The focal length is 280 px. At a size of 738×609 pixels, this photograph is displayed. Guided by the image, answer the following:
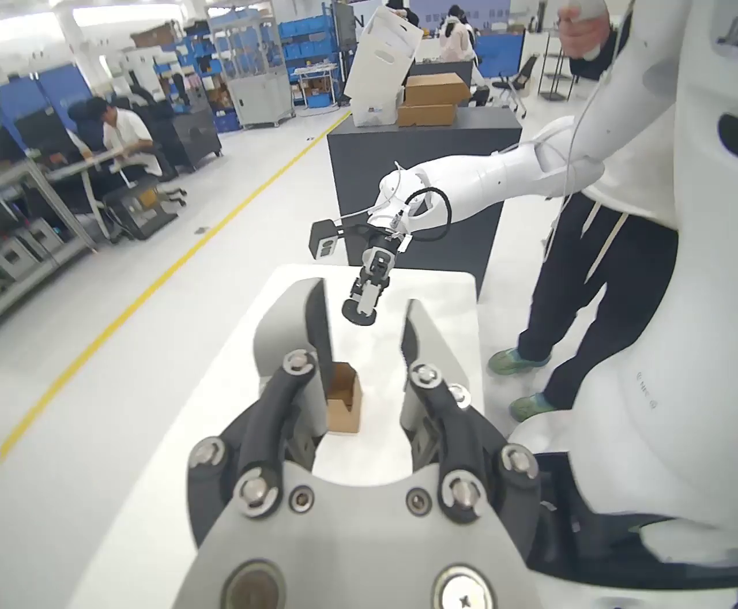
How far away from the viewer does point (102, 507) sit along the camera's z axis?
102.3cm

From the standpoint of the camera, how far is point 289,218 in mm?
2557

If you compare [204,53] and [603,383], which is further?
[204,53]

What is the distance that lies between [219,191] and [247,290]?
6.896ft

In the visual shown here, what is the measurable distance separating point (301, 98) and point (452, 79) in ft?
21.18

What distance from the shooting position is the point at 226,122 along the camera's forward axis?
5453 mm

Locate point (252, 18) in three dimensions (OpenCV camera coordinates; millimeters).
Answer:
(-1908, -5147, 4494)

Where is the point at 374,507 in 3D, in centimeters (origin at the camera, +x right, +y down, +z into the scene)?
(0.3, 4.4, 6.0)

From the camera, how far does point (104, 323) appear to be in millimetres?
1792

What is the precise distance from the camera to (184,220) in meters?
2.79

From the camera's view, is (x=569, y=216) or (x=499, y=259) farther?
(x=499, y=259)

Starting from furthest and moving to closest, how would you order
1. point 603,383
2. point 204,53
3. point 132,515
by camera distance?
point 204,53
point 132,515
point 603,383

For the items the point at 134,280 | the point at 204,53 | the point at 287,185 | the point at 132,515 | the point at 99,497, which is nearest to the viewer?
the point at 132,515

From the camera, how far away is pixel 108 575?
376mm

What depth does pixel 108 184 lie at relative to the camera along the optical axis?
2.47 m

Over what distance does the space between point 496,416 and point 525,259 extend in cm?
117.9

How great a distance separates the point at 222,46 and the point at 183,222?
4323 mm

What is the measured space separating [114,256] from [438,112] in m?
2.95

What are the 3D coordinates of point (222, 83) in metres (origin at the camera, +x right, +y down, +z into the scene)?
(-2.741, -4.485, 5.218)

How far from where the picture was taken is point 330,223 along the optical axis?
1.386 feet

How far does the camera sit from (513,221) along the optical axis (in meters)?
2.17

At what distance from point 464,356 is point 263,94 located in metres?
6.39

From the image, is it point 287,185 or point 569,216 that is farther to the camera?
point 287,185
